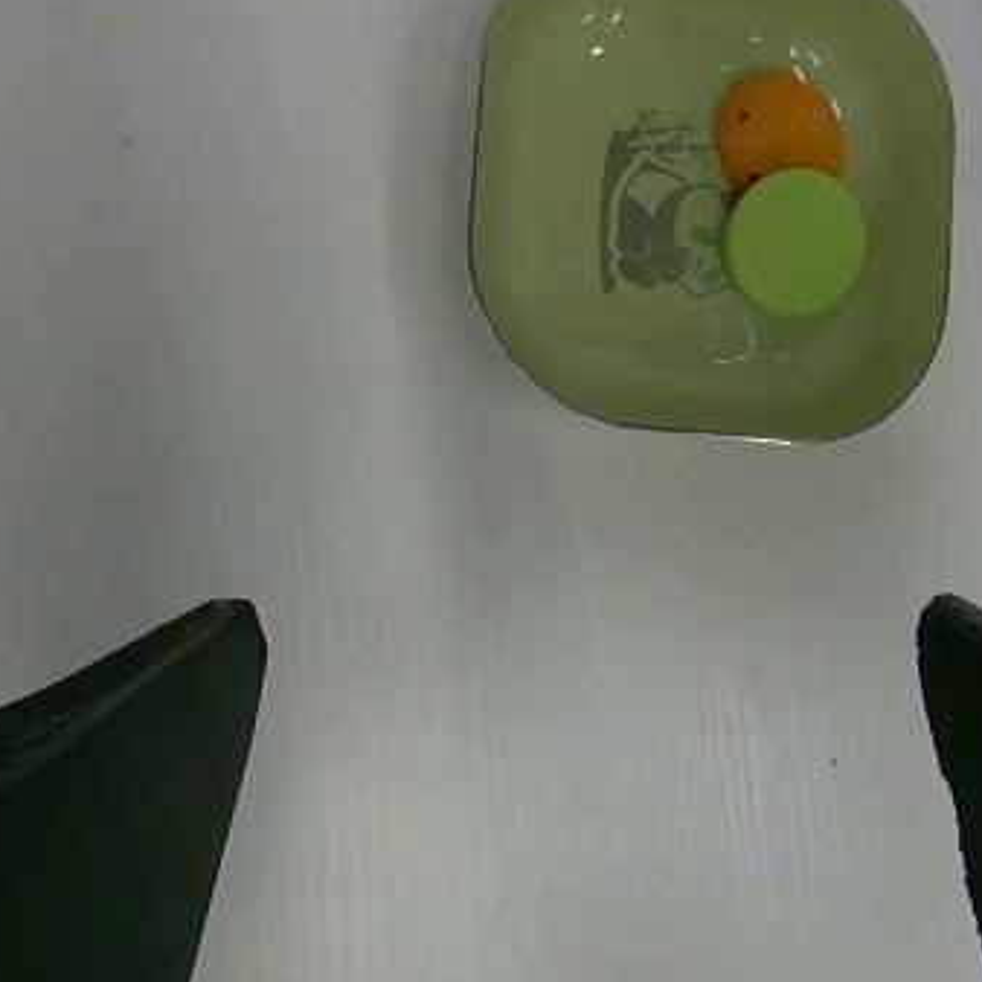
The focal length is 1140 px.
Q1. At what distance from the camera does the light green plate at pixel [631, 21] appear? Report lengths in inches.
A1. Close to 13.1 in.

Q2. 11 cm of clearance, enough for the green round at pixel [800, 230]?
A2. yes

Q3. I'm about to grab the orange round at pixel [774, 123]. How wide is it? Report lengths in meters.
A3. Around 0.039 m, I'd say.

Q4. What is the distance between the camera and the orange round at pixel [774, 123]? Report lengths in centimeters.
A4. The orange round at pixel [774, 123] sits about 34.3 cm away.

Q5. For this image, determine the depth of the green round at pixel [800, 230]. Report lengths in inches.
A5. About 13.3 in from the camera.

